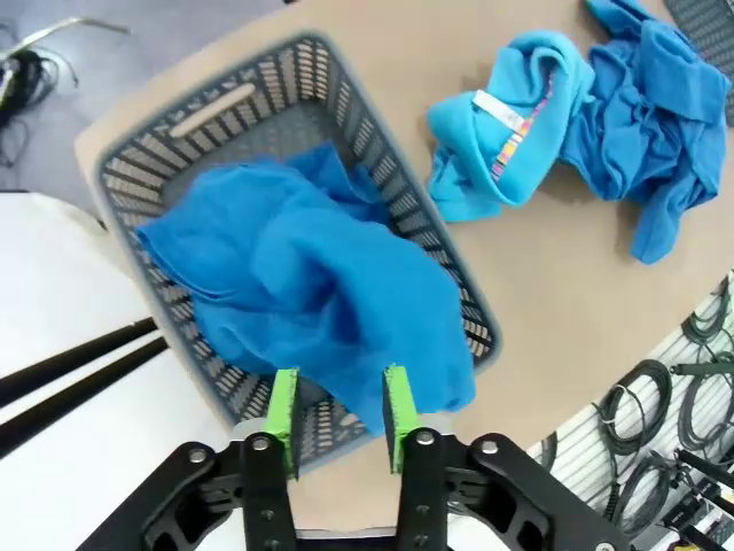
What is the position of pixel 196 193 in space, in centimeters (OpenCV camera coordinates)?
(-13.7, -6.8, 31.4)

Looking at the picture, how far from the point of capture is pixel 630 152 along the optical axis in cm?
35.5

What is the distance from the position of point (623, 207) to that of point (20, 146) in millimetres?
1865

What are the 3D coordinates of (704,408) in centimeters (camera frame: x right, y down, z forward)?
(73.3, 28.2, 65.1)

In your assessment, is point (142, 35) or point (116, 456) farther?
point (142, 35)

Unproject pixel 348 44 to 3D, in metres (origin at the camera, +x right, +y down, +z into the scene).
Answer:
(-0.019, -0.255, 0.408)

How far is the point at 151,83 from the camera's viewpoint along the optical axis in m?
0.388

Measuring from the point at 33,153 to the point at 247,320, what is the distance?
1549mm

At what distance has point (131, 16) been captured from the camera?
115.4 centimetres

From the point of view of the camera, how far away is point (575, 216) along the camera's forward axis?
0.446m

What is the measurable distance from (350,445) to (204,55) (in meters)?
0.420

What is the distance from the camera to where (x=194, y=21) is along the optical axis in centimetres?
118.2

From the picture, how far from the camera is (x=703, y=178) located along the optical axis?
1.136 feet

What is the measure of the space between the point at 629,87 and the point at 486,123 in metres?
0.167

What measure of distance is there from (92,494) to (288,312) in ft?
1.473

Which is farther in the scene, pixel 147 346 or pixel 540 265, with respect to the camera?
pixel 147 346

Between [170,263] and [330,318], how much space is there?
131 millimetres

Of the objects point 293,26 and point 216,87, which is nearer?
point 216,87

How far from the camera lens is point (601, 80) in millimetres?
347

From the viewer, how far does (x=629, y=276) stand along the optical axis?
45.9 cm

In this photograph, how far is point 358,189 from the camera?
398 millimetres

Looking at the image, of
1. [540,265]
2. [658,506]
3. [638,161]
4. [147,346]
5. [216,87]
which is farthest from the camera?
[658,506]

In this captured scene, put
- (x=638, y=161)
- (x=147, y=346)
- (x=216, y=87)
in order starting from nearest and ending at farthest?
(x=216, y=87) → (x=638, y=161) → (x=147, y=346)
